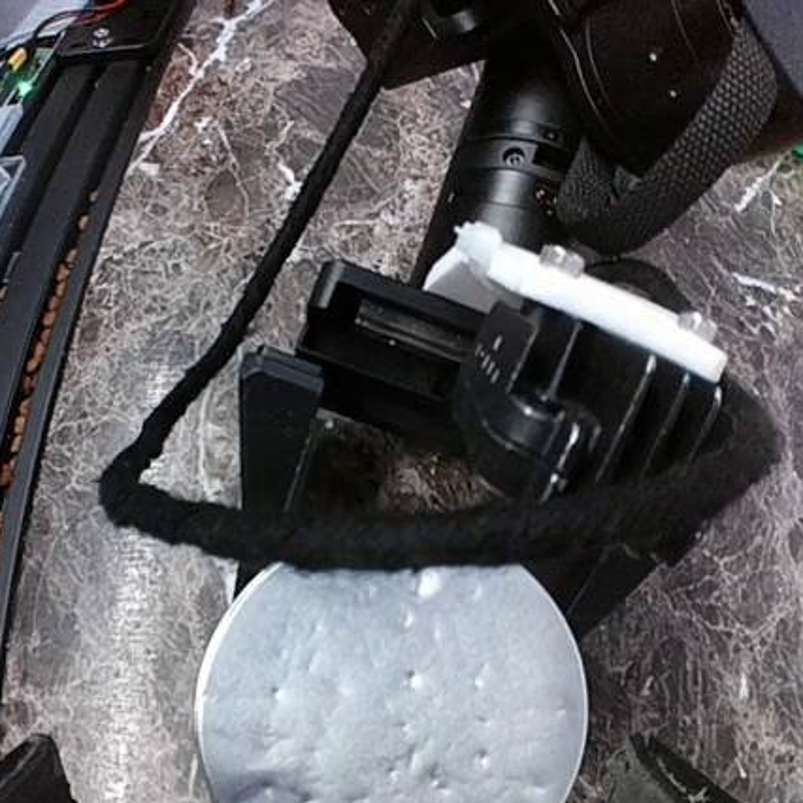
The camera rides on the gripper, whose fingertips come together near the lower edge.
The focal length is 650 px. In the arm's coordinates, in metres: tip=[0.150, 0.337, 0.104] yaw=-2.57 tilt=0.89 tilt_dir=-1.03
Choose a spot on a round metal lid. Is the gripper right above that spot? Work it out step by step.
Round metal lid: pixel (394, 721)
Where the gripper would land: (335, 774)
Gap right in the picture: about 0.013 m
Gap up in the picture: about 0.011 m
Picture right, in the arm's axes = (cos(yaw), sin(yaw)) = (cos(-2.57), sin(-2.57)) = (-0.841, -0.541)
Picture up, in the arm's axes = (-sin(yaw), cos(yaw)) = (0.541, -0.841)
Move = gap right * picture right + gap up * picture up = 0.013 * (-0.841, -0.541) + 0.011 * (0.541, -0.841) = (-0.005, -0.016) m
Goal = tip + move = (0.150, 0.337) + (-0.005, -0.016) = (0.145, 0.321) m
Distance to move = sqrt((-0.005)^2 + (-0.016)^2) = 0.017 m
Lined up (within 0.02 m)? 0.017 < 0.02, so yes
